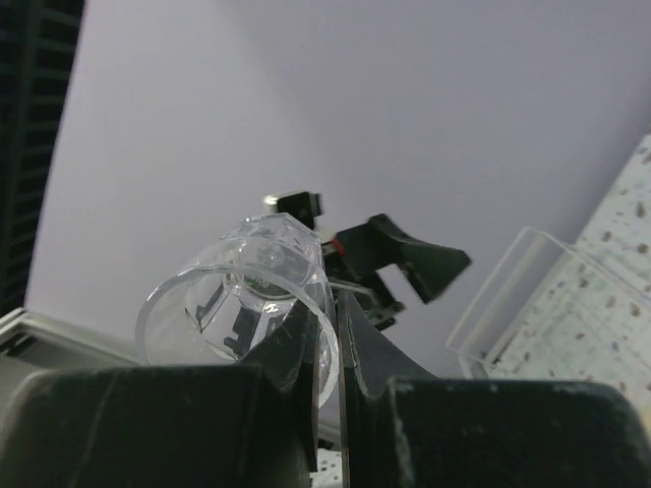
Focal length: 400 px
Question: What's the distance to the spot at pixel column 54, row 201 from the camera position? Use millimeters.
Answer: It's 737 mm away.

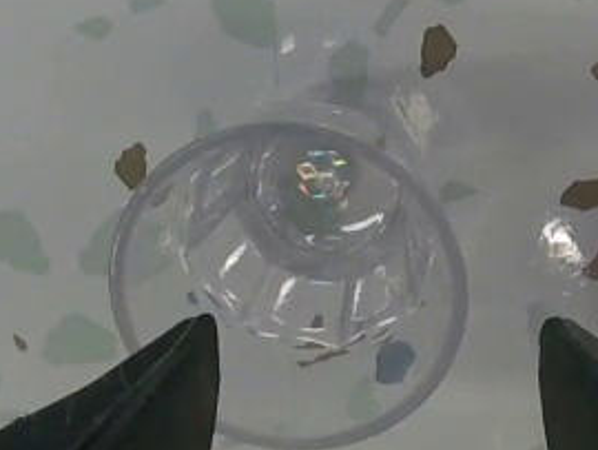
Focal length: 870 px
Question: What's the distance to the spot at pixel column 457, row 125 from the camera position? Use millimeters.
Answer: It's 211 mm away.

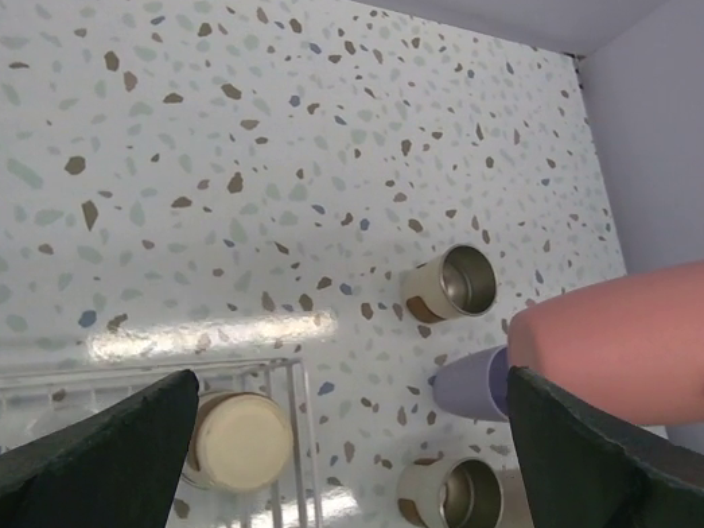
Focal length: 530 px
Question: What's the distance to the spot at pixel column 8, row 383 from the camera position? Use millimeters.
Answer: It's 404 mm away.

